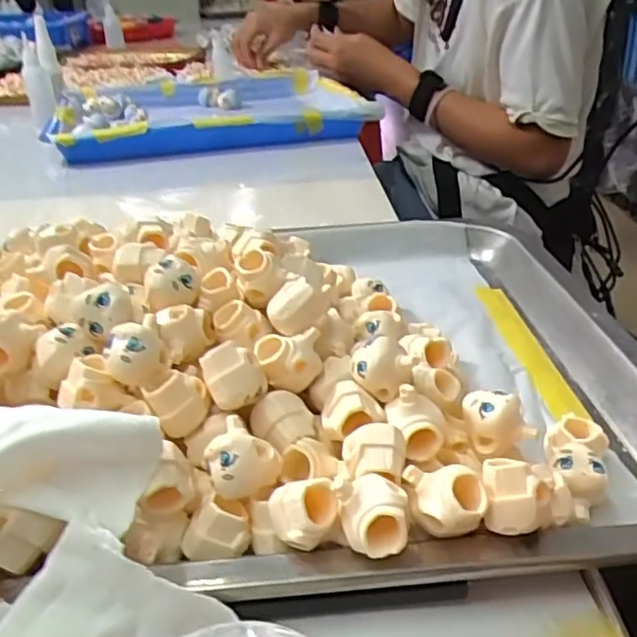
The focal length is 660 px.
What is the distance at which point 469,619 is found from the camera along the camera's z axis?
0.611 feet

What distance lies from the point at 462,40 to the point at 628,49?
177.3 cm

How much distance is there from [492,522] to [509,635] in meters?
0.030

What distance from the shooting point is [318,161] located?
25.77 inches

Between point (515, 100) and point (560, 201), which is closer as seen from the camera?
point (515, 100)

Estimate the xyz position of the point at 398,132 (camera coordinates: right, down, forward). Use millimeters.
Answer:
(126, -292, 1033)

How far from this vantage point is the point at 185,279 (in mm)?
240

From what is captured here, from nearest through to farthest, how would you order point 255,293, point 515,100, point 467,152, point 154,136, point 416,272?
point 255,293 → point 416,272 → point 154,136 → point 515,100 → point 467,152

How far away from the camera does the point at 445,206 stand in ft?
3.003

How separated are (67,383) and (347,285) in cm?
16.5

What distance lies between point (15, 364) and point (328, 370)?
11.0 cm

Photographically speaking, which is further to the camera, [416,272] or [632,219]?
[632,219]

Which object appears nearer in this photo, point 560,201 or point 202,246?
point 202,246

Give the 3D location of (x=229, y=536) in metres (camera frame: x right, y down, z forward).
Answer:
(-0.027, 0.066, 0.198)

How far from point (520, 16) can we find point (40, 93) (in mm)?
552

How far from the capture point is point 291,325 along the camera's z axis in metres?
0.234

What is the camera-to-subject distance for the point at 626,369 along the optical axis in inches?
10.53

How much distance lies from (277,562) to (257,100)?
28.73 inches

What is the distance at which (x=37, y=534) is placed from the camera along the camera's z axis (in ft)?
0.614

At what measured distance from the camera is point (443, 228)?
40.6 centimetres

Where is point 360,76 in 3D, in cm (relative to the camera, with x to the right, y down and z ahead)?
(5.7, -33.0, 89.8)

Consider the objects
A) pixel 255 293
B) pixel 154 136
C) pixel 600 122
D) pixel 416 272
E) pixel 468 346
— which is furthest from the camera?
pixel 600 122

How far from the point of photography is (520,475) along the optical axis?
0.187 m
